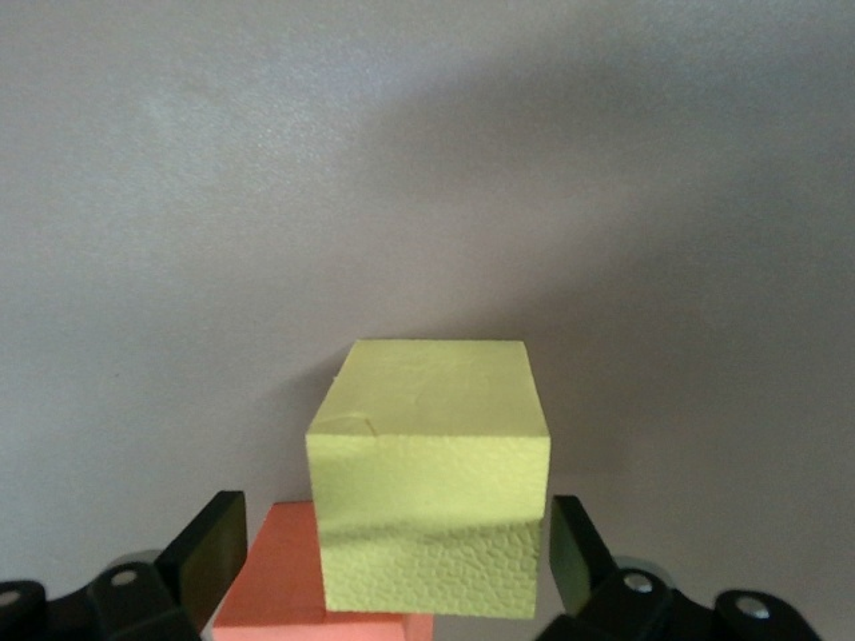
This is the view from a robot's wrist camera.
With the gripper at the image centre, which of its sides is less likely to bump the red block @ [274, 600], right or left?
right

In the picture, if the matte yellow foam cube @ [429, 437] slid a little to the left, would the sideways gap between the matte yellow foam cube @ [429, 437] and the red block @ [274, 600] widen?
no

